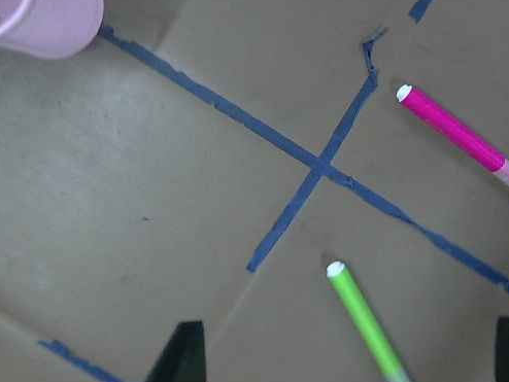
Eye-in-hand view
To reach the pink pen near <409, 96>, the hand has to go right.
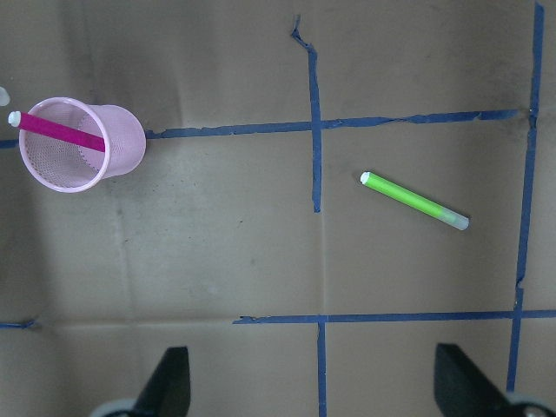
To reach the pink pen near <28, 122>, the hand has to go left.
